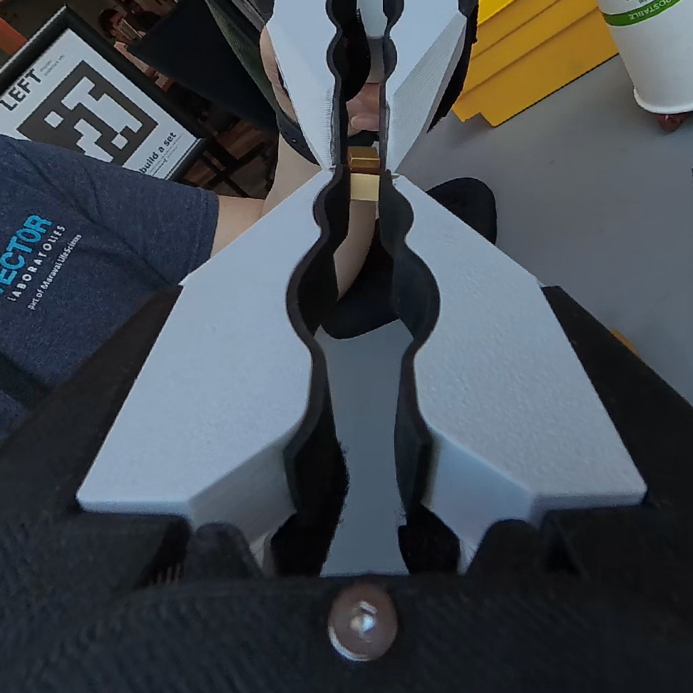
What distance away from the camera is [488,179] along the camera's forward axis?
0.485 metres

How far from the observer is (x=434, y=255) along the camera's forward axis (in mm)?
100

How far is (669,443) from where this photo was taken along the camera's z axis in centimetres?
7.2

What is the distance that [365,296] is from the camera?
19.23 inches

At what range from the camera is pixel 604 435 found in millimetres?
73

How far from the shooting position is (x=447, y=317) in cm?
8.9

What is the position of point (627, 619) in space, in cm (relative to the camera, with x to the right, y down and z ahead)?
(2.5, 2.3, 5.6)

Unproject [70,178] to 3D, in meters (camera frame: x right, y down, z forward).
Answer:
(-0.211, -0.134, 0.431)

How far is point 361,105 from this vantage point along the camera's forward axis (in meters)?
0.251

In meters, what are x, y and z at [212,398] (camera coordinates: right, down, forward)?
(-0.018, 0.005, 0.080)

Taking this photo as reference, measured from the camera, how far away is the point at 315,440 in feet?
0.259

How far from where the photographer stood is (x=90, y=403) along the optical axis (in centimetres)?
8.0
